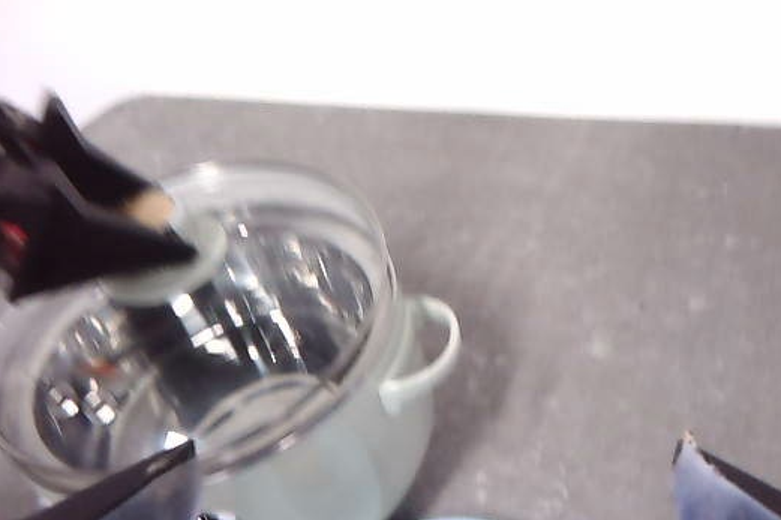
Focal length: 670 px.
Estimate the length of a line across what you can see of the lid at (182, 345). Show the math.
Real span ≈ 23.6 cm
Edges: (21, 466), (365, 208)
Span in the image = √((365 - 21)² + (466 - 208)²) = 430 px
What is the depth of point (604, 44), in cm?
69.2
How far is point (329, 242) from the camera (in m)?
0.452
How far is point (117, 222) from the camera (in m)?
0.333
